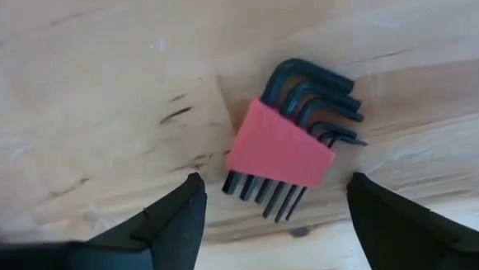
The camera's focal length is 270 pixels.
Robot, how far are your fingertips from the hex keys at column 287, row 148?
=> ~2.0 cm
